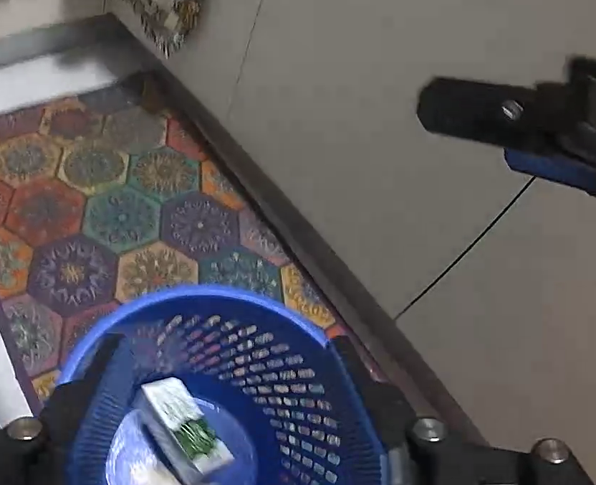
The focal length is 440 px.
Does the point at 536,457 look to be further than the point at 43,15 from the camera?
No

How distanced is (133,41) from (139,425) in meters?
0.905

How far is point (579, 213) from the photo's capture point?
35.8 centimetres

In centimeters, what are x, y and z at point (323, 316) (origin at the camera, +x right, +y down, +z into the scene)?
(4.2, 11.9, 70.3)

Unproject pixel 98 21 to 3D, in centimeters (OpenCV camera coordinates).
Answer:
(-44.4, -51.1, 84.6)

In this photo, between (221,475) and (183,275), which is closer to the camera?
(221,475)

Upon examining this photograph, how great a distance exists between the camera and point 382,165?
0.519 metres

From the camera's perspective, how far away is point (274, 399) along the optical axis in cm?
47.3

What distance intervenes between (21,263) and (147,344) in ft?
1.051

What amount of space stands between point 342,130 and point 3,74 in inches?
30.03

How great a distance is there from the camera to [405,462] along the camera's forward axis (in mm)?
76

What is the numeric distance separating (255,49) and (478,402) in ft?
1.906

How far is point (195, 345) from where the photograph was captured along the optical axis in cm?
43.6

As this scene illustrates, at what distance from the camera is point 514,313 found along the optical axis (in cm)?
45.6

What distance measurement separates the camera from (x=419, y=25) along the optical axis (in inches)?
15.88

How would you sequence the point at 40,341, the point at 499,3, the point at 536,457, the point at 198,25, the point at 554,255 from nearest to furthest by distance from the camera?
the point at 536,457
the point at 499,3
the point at 554,255
the point at 40,341
the point at 198,25

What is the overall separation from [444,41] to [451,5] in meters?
0.039

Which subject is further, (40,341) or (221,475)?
(40,341)

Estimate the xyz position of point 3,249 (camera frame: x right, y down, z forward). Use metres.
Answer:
(-0.441, 0.014, 0.558)

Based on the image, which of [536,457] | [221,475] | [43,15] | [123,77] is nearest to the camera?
[536,457]

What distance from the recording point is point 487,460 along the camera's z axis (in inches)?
3.02

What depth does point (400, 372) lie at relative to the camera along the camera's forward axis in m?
0.645

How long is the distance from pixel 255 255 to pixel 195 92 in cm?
31.0
